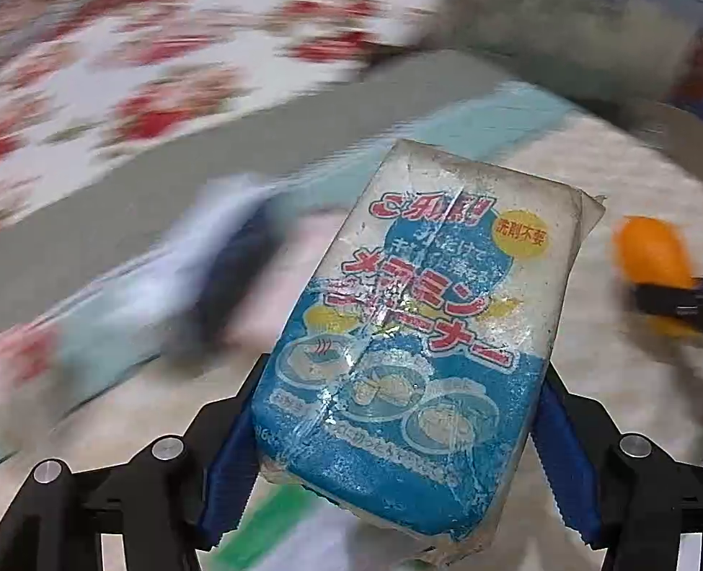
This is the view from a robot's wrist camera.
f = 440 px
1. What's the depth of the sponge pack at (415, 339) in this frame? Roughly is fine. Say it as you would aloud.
ninety-seven millimetres
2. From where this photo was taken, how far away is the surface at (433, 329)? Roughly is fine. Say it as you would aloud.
ninety-eight millimetres
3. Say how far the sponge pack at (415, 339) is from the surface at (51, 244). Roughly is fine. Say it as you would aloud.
three hundred fifty-seven millimetres
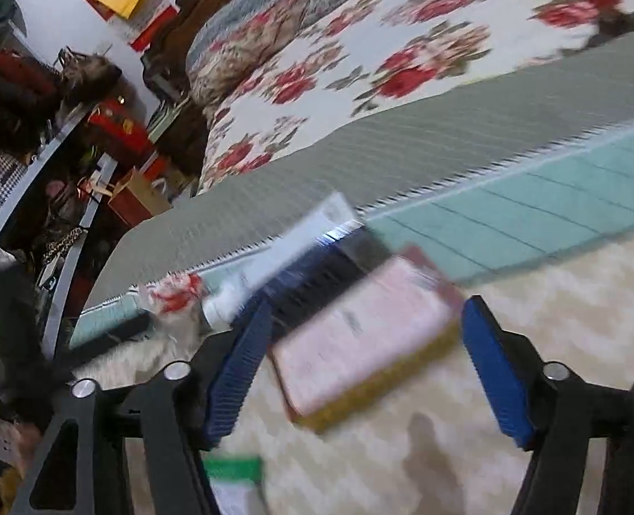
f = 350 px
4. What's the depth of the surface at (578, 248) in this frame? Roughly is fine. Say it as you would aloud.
one hundred fifty-six millimetres
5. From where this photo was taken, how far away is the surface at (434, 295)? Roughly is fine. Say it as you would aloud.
one hundred seventy-six millimetres
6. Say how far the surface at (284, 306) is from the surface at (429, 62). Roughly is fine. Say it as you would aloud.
four hundred sixty-nine millimetres
